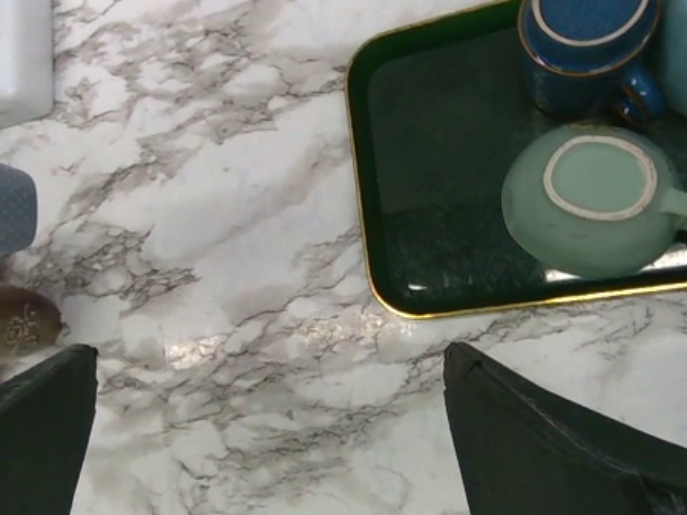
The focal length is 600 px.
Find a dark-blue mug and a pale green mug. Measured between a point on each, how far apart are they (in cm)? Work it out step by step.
Dark-blue mug: pixel (589, 13), depth ≈ 27.9 cm
Pale green mug: pixel (597, 204), depth ≈ 28.9 cm
Difference in the image plane ≈ 8.9 cm
Depth difference = 28.9 - 27.9 = 1.0 cm
Distance = sqrt(difference in the image plane^2 + depth difference^2) = sqrt(8.9^2 + 1.0^2) = 9.0 cm
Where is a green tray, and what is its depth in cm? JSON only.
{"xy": [443, 115], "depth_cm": 38.2}
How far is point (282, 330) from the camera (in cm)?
41.3
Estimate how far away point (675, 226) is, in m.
0.31
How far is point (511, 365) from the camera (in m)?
0.36
